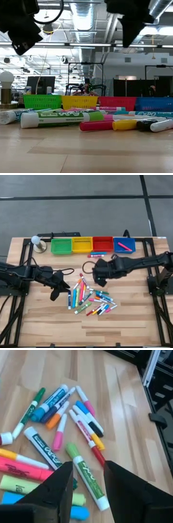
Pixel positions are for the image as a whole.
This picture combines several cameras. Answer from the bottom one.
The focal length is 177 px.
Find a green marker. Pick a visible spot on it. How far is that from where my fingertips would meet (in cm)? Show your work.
Where the fingertips would meet: pixel (90, 470), depth ≈ 11.0 cm
Green marker: pixel (86, 475), depth ≈ 28.5 cm
Forward = object depth - fingertip depth = 28.5 - 11.0 = 17.5 cm
Right of the fingertips ≈ 1.0 cm
Down from the fingertips ≈ 3.9 cm
Distance = sqrt(forward^2 + right^2 + down^2) = sqrt(17.5^2 + 1.0^2 + 3.9^2) = 18.0 cm
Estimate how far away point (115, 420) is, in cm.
41.4
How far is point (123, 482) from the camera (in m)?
0.076
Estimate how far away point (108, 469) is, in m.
0.095
